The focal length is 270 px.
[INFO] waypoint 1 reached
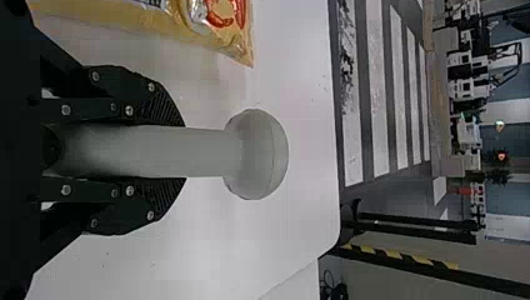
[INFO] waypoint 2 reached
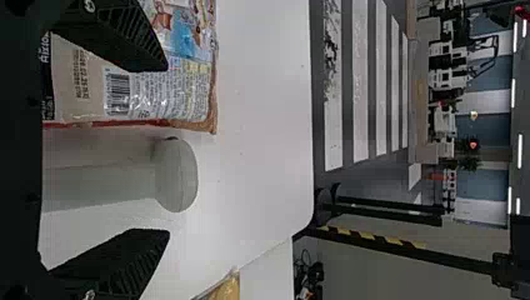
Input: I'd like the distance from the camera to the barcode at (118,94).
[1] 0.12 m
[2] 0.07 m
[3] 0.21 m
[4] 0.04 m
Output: [3]
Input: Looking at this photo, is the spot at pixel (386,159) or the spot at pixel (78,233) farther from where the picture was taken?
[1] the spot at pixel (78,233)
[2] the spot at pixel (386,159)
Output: [2]
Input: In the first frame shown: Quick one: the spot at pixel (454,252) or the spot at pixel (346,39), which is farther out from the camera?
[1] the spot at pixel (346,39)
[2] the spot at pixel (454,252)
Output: [1]
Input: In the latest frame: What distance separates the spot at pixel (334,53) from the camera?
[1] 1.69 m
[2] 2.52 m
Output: [2]
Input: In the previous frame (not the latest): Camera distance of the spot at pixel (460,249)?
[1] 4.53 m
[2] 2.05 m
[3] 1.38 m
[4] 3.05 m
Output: [2]
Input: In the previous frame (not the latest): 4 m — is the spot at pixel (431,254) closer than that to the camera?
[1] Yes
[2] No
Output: [1]
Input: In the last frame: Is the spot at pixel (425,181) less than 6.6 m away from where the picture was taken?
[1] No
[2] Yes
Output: [1]
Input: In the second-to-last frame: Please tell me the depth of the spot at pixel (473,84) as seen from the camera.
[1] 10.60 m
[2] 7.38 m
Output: [2]
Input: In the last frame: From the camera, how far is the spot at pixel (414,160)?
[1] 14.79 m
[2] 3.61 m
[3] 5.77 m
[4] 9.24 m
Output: [3]
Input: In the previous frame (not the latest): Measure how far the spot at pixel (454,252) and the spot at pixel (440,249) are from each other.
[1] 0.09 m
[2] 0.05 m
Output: [1]
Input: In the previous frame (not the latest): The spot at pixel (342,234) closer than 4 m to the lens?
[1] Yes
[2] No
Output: [1]
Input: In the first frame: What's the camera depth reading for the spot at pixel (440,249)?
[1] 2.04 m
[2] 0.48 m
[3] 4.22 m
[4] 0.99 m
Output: [1]
